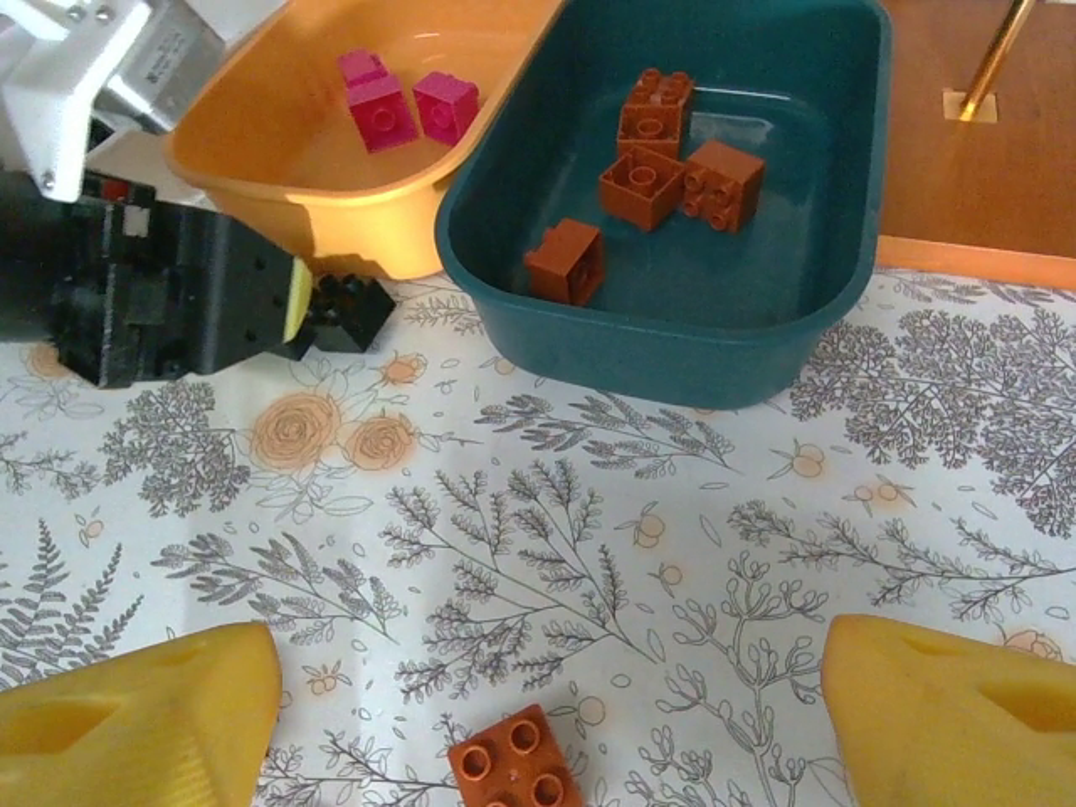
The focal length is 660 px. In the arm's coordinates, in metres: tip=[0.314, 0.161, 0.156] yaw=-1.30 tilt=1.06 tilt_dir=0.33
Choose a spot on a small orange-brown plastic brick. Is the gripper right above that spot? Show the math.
Small orange-brown plastic brick: pixel (513, 765)
Where the gripper would land: (598, 768)
Offset right in the image ~ -0.024 m
Offset up in the image ~ -0.001 m
Image right, in the arm's axes = (cos(yaw), sin(yaw)) = (cos(-1.30), sin(-1.30)) = (0.267, -0.964)
Image up, in the arm's axes = (-sin(yaw), cos(yaw)) = (0.964, 0.267)
Move = offset right * image right + offset up * image up = -0.024 * (0.267, -0.964) + (-0.001) * (0.964, 0.267) = (-0.007, 0.023) m
Target = tip + move = (0.314, 0.161) + (-0.007, 0.023) = (0.307, 0.184) m
Length of the move = sqrt((-0.007)**2 + 0.023**2) = 0.024 m
Lined up (within 0.02 m)? 0.024 >= 0.02, so no
